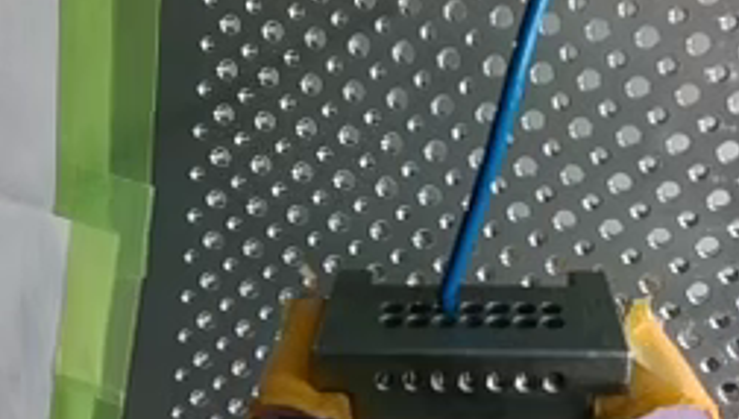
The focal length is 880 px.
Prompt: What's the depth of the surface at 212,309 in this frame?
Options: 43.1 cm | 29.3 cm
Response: 43.1 cm

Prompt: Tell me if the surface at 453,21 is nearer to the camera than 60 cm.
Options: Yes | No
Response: Yes

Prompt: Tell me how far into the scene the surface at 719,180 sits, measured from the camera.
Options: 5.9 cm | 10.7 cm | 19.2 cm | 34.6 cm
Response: 34.6 cm

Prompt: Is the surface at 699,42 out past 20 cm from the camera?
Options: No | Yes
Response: Yes

